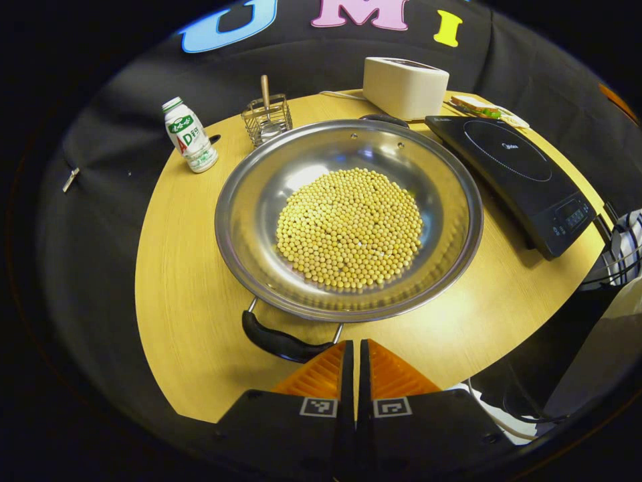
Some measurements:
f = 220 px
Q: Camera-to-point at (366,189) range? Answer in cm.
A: around 25.7 cm
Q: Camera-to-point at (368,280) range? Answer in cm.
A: around 20.4 cm
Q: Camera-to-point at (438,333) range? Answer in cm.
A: around 17.5 cm
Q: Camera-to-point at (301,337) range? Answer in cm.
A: around 19.7 cm
